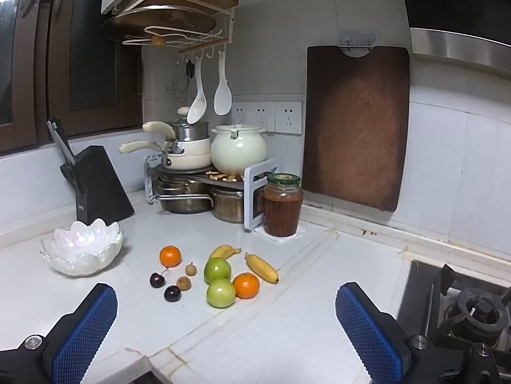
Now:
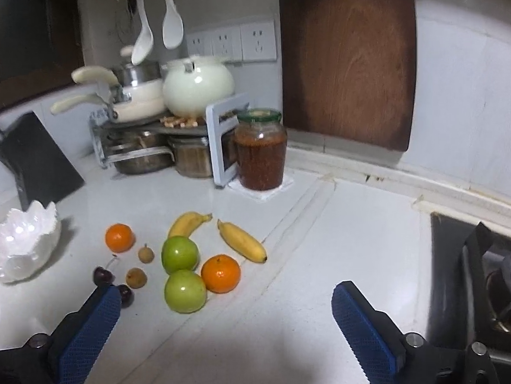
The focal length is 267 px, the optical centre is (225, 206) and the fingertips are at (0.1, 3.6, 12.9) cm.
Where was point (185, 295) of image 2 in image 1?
[221, 294]
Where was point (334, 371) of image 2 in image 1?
[319, 351]
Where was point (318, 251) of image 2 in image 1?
[317, 279]
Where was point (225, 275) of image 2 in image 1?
[249, 285]
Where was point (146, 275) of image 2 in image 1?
[191, 282]
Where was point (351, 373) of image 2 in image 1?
[330, 354]
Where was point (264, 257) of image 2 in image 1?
[277, 279]
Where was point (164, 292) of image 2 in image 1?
[206, 291]
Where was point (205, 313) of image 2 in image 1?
[232, 309]
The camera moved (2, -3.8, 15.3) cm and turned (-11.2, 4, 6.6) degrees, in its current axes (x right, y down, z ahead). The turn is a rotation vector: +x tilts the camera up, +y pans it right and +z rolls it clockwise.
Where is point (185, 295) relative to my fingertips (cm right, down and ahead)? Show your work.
In image 1: (221, 294)
Lens distortion: small
Without the rotation = (221, 294) rotated by (11.2, -4, -6.6) degrees = (210, 240)
Parallax in y = 240 - 295 = -55 px
Pixels from centre = 240 - 206 = 34 px
Depth = (focal length · move down - pixels from centre · move ahead) / parallax = (267 · (-3.8) - 34 · 15.3) / (-55) = (-1014.6 - 520.2) / (-55) = -1534.8 / (-55) = 27.9 cm
Right of the camera ≈ -4.3 cm
Down from the camera ≈ 9.6 cm
Offset = (right, down, depth) - fingertips = (-4.3, 9.6, 27.9) - (0.1, 3.6, 12.9) = (-4.4, 6.0, 15.0) cm
Between the fingers? no
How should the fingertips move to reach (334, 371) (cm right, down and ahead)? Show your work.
In image 1: (319, 351)
Lens distortion: too large to triangulate
Estimated depth ≈ 20.8 cm
Right of the camera ≈ 10.5 cm
Down from the camera ≈ 16.0 cm
Offset = (right, down, depth) - fingertips = (10.5, 16.0, 20.8) - (0.1, 3.6, 12.9) = (10.4, 12.4, 7.9) cm
Between the fingers? no
